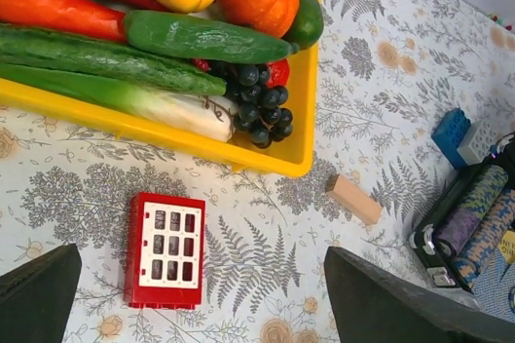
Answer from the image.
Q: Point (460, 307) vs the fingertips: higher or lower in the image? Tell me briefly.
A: In the image, point (460, 307) appears lower than the fingertips.
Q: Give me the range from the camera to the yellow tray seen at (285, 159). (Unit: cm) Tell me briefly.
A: Measured from the camera, the yellow tray is 42.9cm away.
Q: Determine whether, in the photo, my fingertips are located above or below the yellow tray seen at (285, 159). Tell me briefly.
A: In the photo, the fingertips are below the yellow tray seen at (285, 159).
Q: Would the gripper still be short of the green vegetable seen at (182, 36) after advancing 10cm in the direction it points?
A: yes
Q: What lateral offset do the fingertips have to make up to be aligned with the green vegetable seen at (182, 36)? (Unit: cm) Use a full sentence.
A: For the fingers to line up with the green vegetable seen at (182, 36), the hand should shift 1.6cm left.
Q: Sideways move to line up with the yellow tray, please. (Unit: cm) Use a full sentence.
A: To be in line with the yellow tray, the fingertips should slide 8.3cm right.
